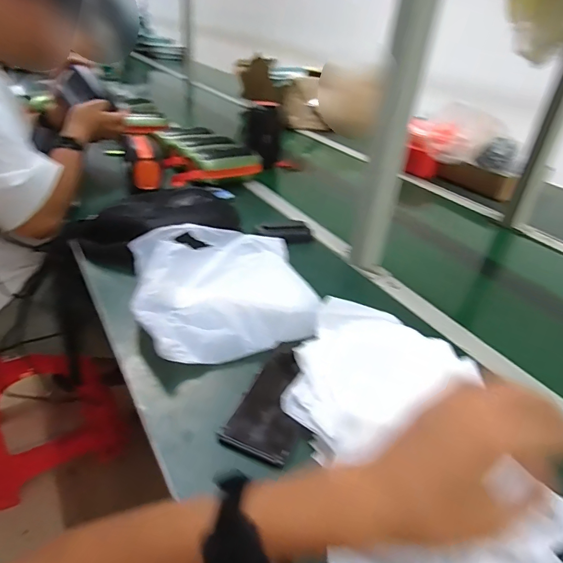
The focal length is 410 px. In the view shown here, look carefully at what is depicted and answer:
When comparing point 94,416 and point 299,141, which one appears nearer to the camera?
point 94,416

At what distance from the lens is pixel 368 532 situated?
0.794ft

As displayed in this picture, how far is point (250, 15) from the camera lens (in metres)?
2.295

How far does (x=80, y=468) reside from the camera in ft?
3.906

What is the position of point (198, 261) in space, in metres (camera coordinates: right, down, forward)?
(-0.120, -0.029, 0.602)

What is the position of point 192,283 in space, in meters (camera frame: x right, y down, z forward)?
(-0.124, 0.002, 0.577)

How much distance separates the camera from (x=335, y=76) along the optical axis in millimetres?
1357

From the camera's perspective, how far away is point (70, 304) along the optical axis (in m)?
0.817

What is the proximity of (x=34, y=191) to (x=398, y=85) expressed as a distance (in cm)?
61.3

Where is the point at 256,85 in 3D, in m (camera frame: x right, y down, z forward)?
(-0.093, -0.743, 1.578)

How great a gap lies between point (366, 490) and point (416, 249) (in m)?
0.689

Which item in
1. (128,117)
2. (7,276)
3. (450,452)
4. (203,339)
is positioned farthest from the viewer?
(128,117)

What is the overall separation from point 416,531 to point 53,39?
0.970m

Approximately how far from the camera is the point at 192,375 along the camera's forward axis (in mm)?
484

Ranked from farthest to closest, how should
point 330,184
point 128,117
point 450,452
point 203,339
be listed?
point 330,184 → point 128,117 → point 203,339 → point 450,452

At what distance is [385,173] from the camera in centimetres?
61.5

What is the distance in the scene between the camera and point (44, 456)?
1.145 metres

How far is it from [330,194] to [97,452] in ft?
3.638

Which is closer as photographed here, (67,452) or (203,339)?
(203,339)

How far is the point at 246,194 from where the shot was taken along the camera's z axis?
3.239 feet

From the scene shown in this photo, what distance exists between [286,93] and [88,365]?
1.143m

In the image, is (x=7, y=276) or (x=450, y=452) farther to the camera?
(x=7, y=276)

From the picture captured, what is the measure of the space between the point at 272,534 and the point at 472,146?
1.152m
